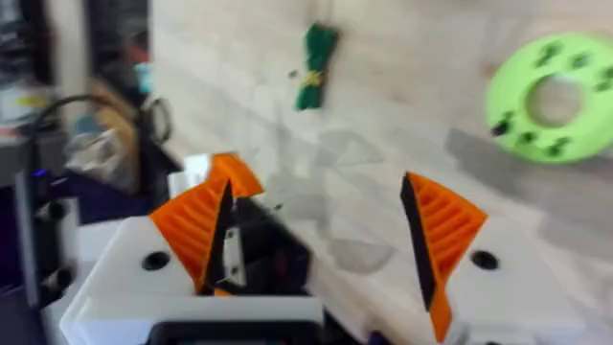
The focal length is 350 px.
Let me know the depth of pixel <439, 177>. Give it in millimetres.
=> Around 342 millimeters.
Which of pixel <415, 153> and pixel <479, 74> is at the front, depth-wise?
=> Pixel <479, 74>.
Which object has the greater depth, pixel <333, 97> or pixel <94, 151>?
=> Pixel <94, 151>.
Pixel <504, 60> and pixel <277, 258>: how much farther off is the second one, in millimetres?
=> Around 282 millimeters.
